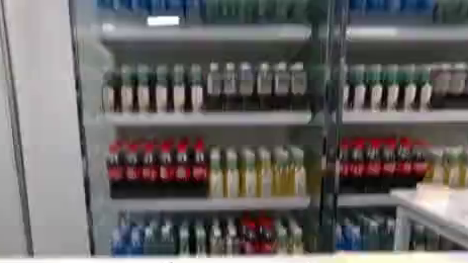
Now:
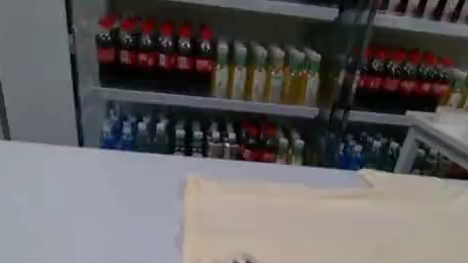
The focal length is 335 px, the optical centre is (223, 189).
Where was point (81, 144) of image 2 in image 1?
[92, 253]
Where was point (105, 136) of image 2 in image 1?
[116, 244]
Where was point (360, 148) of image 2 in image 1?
[358, 229]
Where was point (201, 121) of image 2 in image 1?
[204, 222]
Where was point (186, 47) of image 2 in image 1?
[183, 159]
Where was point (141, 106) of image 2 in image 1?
[149, 214]
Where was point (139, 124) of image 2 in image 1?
[146, 231]
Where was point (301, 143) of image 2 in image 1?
[299, 231]
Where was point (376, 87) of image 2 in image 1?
[360, 173]
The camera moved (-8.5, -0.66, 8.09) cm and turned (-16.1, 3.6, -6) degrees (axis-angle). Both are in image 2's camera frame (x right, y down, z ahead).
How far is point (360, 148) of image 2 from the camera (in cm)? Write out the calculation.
Match in image 1: (358, 229)
Lens distortion: small
Without the rotation = (358, 229) rotated by (16.1, -3.6, 6) degrees = (334, 147)
Disparity in x = 334 - 360 = -26 px
Pixels from centre = 334 - 223 = 111 px
Depth = (focal length · move right - pixels from centre · move ahead) / disparity = (335 · (-8.5) - 111 · 8.09) / (-26) = (-2847.5 - 897.99) / (-26) = -3745.49 / (-26) = 144.1 cm
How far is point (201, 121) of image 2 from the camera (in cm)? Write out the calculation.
Match in image 1: (204, 222)
Lens distortion: small
Without the rotation = (204, 222) rotated by (16.1, -3.6, 6) degrees = (184, 124)
Disparity in x = 184 - 201 = -17 px
Pixels from centre = 184 - 223 = -39 px
Depth = (focal length · move right - pixels from centre · move ahead) / disparity = (335 · (-8.5) - (-39) · 8.09) / (-17) = (-2847.5 - (-315.51)) / (-17) = -2531.99 / (-17) = 148.9 cm
